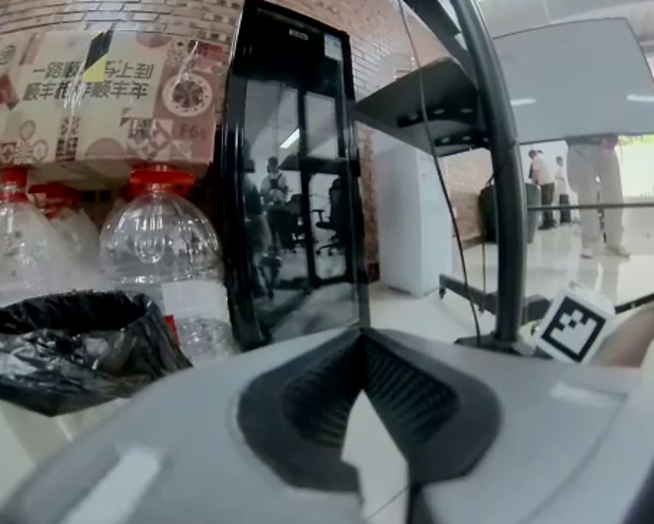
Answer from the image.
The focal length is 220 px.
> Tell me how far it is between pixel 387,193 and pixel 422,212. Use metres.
0.206 m.
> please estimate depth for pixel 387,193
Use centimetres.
95.5 cm.
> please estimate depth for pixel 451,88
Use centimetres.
25.6 cm.
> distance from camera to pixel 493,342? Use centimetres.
35.0 cm.
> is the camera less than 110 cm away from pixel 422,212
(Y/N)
Y.
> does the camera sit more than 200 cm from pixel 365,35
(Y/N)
N.
